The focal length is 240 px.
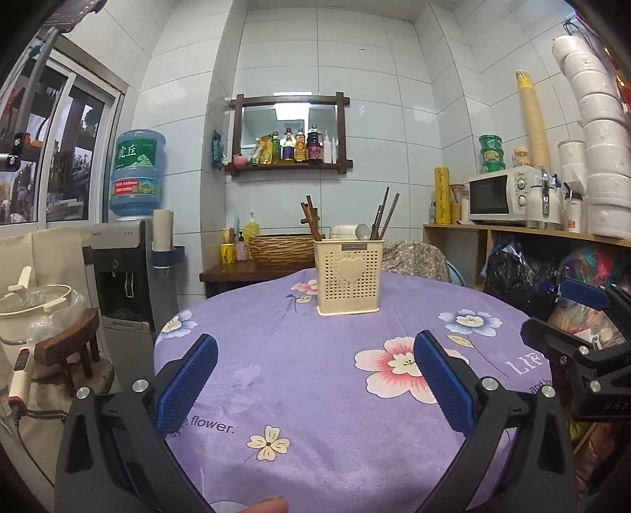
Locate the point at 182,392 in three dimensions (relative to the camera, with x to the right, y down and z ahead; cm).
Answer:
(-5.0, 4.8, 7.2)

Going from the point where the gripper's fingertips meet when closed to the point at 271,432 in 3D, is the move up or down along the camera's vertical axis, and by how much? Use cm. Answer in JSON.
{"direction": "down", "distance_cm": 12.3}

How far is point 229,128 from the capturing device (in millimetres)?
1316

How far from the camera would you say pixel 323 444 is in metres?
0.172

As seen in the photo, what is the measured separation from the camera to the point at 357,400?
0.235 metres

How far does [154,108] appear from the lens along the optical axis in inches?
35.16

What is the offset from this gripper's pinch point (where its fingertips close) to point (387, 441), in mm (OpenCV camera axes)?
(66, 126, 39)

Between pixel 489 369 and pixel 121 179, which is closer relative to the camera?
pixel 489 369

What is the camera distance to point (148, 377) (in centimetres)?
80.6

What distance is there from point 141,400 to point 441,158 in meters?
1.884

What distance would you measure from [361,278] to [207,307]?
1.162 feet

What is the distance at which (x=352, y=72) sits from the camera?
1308 mm

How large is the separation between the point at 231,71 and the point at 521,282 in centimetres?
197.6

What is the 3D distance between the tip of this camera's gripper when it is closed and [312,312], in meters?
0.387

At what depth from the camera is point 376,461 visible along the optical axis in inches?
5.77

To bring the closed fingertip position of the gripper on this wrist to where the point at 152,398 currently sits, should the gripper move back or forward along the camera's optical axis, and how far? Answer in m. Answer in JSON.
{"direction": "back", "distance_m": 0.072}

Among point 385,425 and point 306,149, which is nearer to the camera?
point 385,425

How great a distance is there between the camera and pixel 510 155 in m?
0.964

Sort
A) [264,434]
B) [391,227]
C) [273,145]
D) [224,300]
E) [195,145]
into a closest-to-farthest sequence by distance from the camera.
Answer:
[264,434] < [224,300] < [195,145] < [273,145] < [391,227]

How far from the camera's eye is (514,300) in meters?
0.682

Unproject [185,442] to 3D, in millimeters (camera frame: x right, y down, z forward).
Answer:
(-123, 169, 158)

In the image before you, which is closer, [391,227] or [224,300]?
[224,300]

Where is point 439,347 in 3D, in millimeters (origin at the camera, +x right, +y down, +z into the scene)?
(53, 35, 90)

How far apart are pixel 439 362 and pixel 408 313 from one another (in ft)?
1.431

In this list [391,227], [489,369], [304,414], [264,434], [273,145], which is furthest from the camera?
[391,227]

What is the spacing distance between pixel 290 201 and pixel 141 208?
0.866 metres

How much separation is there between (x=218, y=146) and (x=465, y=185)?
1.418m
